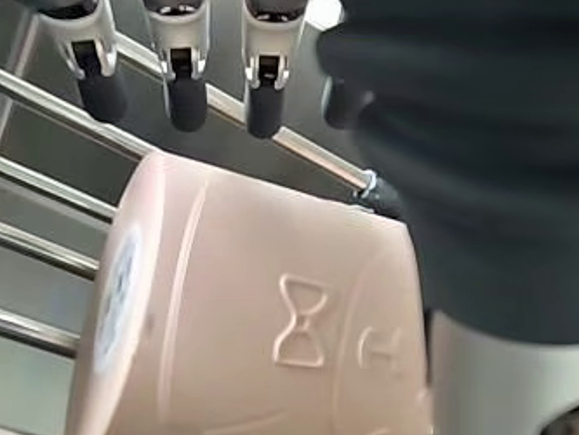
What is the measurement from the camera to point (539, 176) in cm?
4.8

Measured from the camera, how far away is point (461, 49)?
0.05 m

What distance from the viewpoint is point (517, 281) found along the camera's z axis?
0.05 m

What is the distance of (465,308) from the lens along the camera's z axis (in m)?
0.06

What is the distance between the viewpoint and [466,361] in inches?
2.43

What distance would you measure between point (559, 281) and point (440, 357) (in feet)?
0.06

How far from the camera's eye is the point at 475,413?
2.52 inches

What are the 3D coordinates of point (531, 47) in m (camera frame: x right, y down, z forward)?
(0.019, -0.013, 0.044)

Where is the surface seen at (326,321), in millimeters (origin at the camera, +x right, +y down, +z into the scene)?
(7, 20, 104)

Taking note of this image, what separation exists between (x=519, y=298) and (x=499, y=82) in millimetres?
22

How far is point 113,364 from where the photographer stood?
9.5 centimetres

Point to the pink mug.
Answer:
[263,368]

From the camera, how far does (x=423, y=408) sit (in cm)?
10.6
